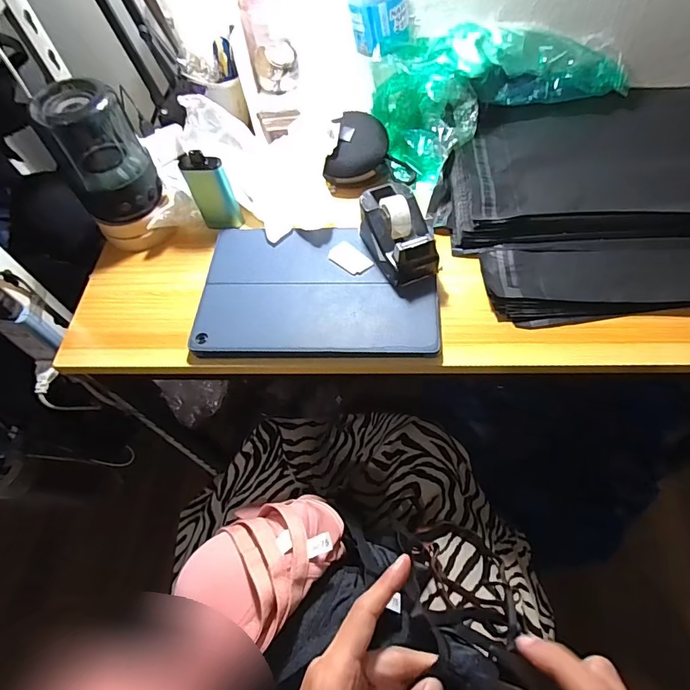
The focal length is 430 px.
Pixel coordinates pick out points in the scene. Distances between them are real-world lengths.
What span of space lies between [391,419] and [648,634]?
0.739m

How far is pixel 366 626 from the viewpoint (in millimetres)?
242

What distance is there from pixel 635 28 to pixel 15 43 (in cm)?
74.1

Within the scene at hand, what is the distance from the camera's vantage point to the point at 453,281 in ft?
1.447

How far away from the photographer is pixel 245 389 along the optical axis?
1.128 meters

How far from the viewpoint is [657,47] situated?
51.5 centimetres

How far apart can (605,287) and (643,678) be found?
88.5 cm

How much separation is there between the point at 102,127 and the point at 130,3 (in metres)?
0.131

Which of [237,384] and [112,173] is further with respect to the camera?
[237,384]

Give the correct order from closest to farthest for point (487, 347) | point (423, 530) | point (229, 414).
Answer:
point (487, 347) < point (423, 530) < point (229, 414)

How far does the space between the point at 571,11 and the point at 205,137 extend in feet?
1.451

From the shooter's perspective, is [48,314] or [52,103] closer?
[52,103]

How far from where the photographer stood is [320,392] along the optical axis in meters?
1.099

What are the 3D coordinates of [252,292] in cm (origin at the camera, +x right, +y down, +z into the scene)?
(-9.6, -5.5, 44.7)

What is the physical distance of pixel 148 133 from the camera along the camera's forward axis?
507 mm

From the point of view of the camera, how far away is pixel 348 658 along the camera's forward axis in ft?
0.758

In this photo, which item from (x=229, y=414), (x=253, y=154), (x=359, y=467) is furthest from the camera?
(x=229, y=414)

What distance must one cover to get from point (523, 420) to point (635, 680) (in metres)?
0.607

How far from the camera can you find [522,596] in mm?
460

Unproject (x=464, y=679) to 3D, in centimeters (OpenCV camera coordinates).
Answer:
(6.9, 19.2, 24.5)

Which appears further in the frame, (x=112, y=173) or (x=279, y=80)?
(x=279, y=80)

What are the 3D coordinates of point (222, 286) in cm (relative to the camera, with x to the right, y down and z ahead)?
(-12.8, -6.0, 45.1)

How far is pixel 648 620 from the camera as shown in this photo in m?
0.852
